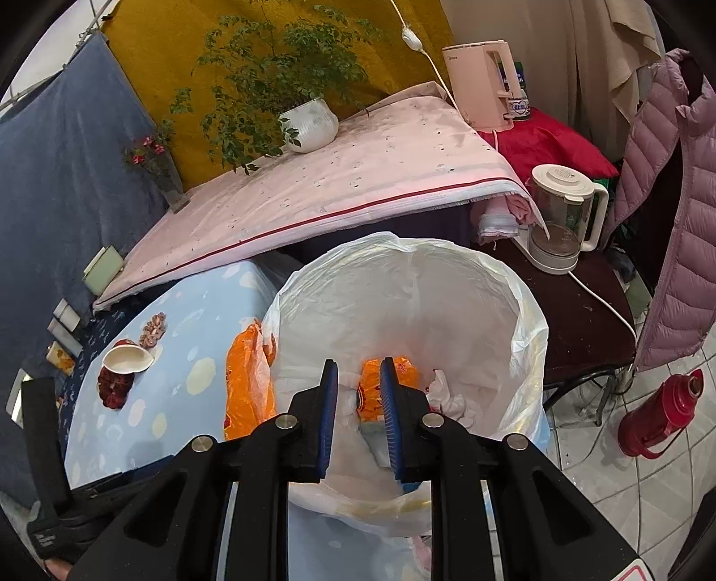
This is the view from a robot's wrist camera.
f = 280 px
From the viewpoint of this photo, the orange wrapper at <372, 398> is 0.357 meters away.
Between the pink-covered table at <336, 188> and the potted plant at <309, 123>, the one closer to the camera is the pink-covered table.
Between the blue dotted table at <188, 358> and the white plastic bag at <528, 322>, the object deeper in the scene is the blue dotted table.
The point at <206, 175> sits 1.055 meters from the camera.
The range from the camera to the point at <308, 207> is 0.380 meters.
